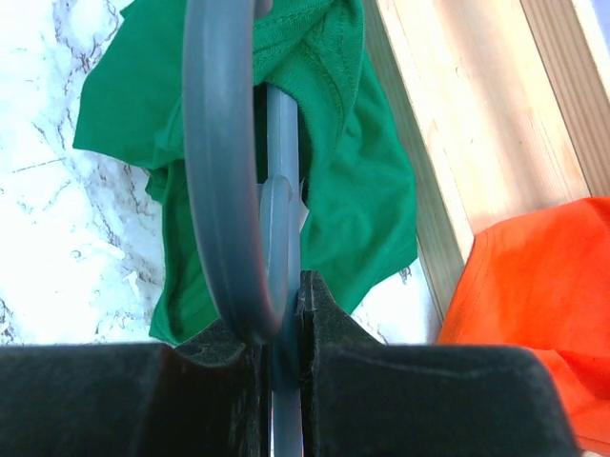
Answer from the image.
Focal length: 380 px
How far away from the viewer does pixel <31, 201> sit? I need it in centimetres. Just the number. 24
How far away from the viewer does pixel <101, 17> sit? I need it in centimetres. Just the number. 28
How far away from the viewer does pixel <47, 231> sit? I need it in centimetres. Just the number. 24
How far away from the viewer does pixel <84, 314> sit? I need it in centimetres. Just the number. 24
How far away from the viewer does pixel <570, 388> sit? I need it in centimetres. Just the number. 27
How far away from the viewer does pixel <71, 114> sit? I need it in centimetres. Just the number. 26
